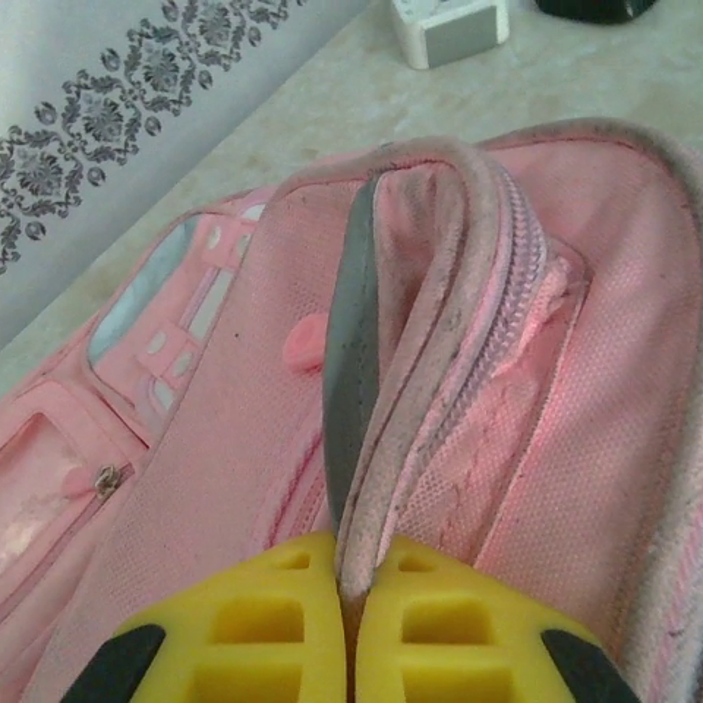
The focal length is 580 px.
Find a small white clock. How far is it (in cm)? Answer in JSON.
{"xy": [438, 32], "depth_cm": 44.6}
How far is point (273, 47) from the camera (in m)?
0.50
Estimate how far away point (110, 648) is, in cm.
6.0
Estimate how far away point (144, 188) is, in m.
0.46
